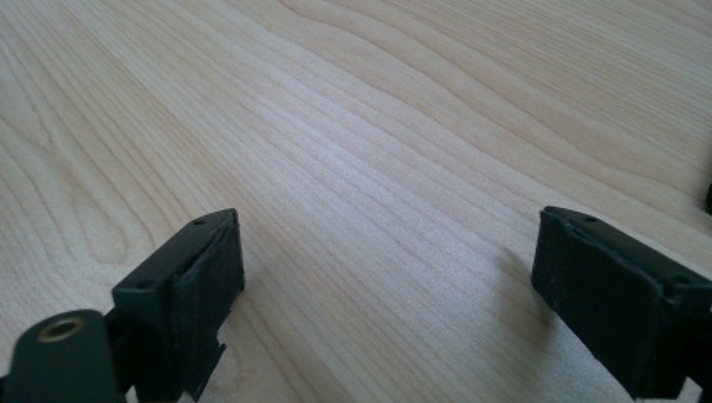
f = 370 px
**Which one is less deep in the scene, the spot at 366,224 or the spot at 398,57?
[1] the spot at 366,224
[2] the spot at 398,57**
1

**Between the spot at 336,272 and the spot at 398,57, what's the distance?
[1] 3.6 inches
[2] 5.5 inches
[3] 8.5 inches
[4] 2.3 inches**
1

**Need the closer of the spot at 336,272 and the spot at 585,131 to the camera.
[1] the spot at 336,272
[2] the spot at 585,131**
1

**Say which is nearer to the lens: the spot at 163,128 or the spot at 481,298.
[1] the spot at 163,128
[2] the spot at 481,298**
2

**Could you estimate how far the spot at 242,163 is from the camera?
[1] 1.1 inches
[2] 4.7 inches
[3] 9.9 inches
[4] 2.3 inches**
2

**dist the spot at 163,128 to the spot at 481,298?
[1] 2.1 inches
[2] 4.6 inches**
2

